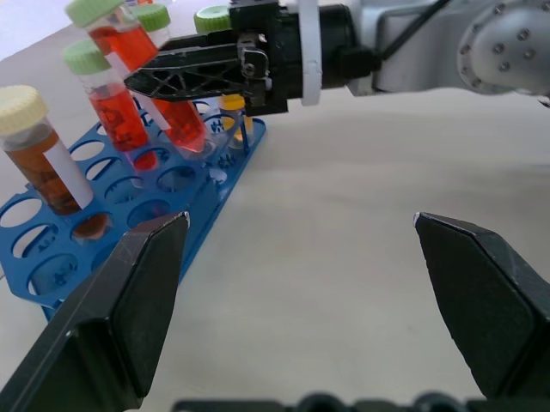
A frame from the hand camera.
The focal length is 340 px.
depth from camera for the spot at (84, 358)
5.7 cm
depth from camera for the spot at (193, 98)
20.5 cm
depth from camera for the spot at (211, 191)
26.0 cm
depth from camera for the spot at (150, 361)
7.2 cm
